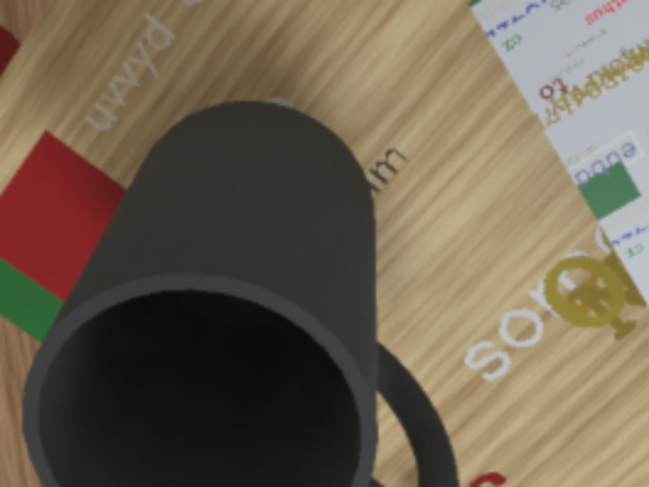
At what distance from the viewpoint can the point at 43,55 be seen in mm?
287

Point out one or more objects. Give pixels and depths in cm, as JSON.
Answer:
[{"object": "mug", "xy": [224, 380], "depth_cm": 28.3}]

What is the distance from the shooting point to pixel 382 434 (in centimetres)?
32.8

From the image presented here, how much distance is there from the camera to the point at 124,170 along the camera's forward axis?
0.299 metres

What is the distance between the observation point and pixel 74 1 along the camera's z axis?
0.282 m

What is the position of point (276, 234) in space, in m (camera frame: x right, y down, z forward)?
(-0.009, -0.001, 0.214)

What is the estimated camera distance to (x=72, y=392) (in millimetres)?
228

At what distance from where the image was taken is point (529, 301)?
30.9 centimetres

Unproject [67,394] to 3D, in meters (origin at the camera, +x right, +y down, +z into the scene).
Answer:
(-0.053, 0.031, 0.224)

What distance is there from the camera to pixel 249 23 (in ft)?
0.927

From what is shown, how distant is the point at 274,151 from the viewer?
0.841 feet
